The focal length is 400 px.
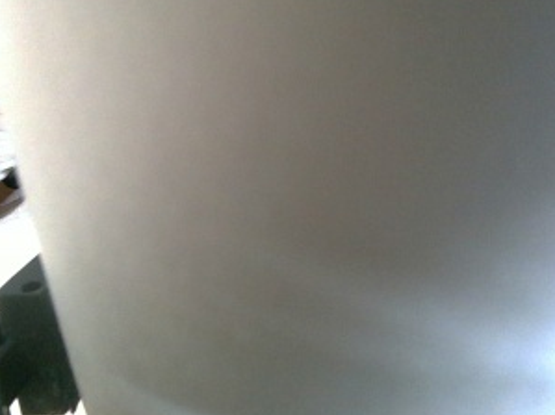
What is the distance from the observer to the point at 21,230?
18.1 cm

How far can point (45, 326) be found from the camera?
0.052 m

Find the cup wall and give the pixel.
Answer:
[325,202]

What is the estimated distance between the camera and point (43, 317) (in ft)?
0.169

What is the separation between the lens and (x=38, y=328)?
5.2 cm
